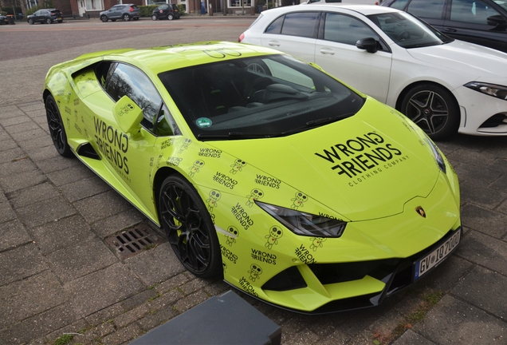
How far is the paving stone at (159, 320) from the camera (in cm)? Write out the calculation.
Endpoints: (141, 326), (174, 309)
Real span: about 21.8 cm
Span in pixels = sqrt((174 - 141)^2 + (326 - 309)^2) = 37 px
Focal length: about 440 px
Distance = focal length * real span / span in pixels = 440 * 21.8 / 37 = 259.2 cm
